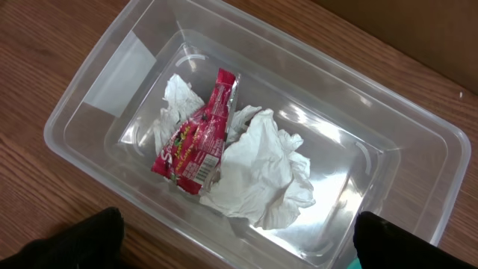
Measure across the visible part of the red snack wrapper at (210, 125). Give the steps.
True size ≈ 12.0 cm
Edges: (175, 181), (235, 88)
Size in pixels = √((235 − 175)² + (181 − 88)²) = 111 px
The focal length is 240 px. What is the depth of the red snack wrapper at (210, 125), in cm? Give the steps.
Depth = focal length × true size ÷ size in pixels = 240 × 12.0 ÷ 111 = 25.9 cm
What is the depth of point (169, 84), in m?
0.289
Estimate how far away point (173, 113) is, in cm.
28.6
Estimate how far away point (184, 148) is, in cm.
26.6
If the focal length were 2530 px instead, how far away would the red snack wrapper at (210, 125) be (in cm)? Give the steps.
Depth = focal length × true size ÷ size in pixels = 2530 × 12.0 ÷ 111 = 273.5 cm
